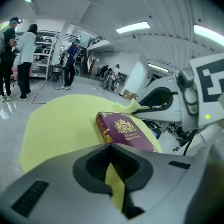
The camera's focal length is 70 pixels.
Distance (the cloth seen at (x=129, y=107), the surface at (x=155, y=142)) ... 0.33 meters.
estimated depth of the cloth seen at (x=129, y=107) ... 0.14 meters.
lens-to-book seen at (x=124, y=131) distance ... 0.22 meters.
the surface at (x=119, y=53) camera range ... 3.36 meters.
camera-to-surface at (x=122, y=56) distance ... 3.30 meters.
the surface at (x=170, y=115) depth from viewpoint ... 0.09 meters.
camera-to-surface at (x=93, y=94) distance ... 2.46 meters.
depth reading for the surface at (x=133, y=82) ... 3.70 meters.
